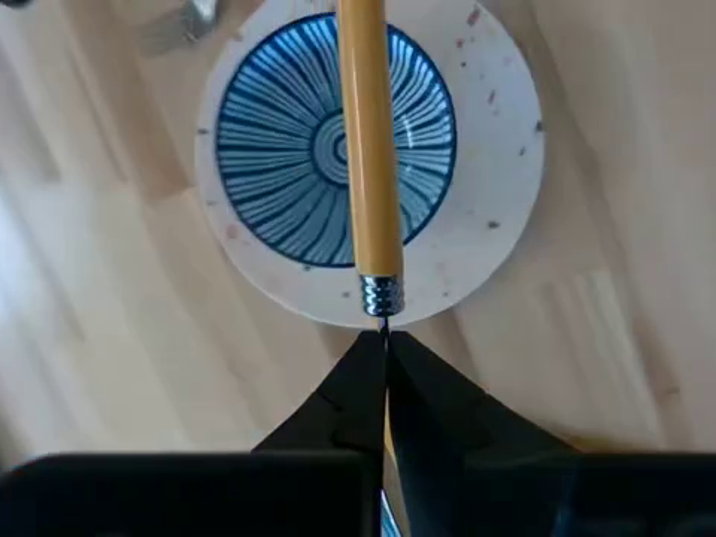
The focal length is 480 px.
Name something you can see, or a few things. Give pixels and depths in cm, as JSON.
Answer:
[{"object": "yellow-handled spoon", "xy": [364, 149], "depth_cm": 9.5}, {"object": "blue-patterned bowl", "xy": [288, 179], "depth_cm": 28.5}]

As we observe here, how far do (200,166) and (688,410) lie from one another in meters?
0.331

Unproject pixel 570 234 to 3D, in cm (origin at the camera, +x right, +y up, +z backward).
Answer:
(12.0, 1.9, -27.4)

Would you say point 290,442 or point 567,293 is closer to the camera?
point 290,442

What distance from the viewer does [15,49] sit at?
0.326 meters

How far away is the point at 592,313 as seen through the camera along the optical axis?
0.280m

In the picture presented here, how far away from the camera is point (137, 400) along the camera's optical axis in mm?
360

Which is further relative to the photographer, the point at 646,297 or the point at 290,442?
the point at 646,297

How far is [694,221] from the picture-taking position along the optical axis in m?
0.260

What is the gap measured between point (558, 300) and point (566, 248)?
3.1 cm

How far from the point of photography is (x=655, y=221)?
0.264 meters

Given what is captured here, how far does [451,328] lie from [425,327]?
0.016 meters

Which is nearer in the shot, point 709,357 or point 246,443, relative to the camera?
point 709,357

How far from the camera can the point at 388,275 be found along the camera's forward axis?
0.319 feet

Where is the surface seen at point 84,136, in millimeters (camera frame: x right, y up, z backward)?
(-188, 91, -327)

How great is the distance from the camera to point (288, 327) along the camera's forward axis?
0.322 metres

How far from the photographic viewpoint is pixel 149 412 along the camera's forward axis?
360 mm

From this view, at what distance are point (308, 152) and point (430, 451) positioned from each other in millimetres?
236
